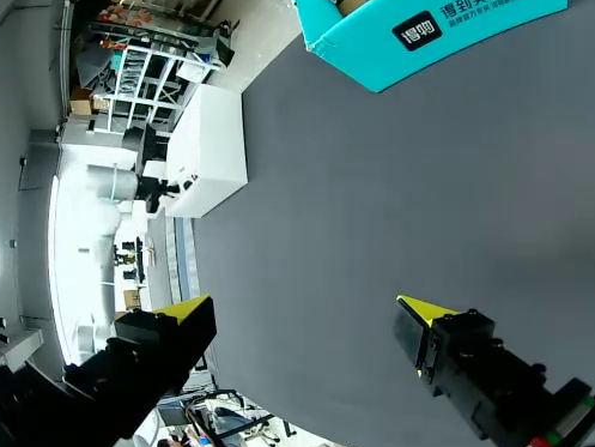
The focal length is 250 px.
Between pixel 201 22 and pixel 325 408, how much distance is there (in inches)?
172.19

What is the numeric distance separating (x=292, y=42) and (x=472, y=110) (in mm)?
483

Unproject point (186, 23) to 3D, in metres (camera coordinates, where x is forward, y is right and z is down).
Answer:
(2.490, -1.644, -2.827)

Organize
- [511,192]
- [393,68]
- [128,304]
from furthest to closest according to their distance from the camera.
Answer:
[128,304]
[393,68]
[511,192]

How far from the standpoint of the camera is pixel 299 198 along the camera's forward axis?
0.499m

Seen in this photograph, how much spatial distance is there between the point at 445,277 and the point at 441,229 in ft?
0.211

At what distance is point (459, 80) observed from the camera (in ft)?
0.831

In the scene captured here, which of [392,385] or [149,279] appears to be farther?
[149,279]

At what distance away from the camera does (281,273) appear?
0.542m

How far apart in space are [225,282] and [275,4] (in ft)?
9.457

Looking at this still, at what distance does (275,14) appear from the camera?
1983 mm

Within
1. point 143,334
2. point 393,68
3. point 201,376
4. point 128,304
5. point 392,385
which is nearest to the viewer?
point 143,334

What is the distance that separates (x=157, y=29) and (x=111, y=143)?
2.508m

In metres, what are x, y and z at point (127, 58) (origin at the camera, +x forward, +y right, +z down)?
(2.216, -2.295, -2.132)

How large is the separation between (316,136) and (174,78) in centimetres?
435.1

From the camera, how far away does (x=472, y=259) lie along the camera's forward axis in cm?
25.9

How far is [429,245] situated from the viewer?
0.305 meters

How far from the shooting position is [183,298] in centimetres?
122.9

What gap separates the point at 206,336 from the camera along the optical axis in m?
0.103

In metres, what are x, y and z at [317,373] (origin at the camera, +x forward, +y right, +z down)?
(0.459, 0.040, 0.314)

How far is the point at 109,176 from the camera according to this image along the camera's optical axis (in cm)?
58.5

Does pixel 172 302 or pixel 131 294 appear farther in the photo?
pixel 131 294

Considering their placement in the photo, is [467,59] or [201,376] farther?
[201,376]
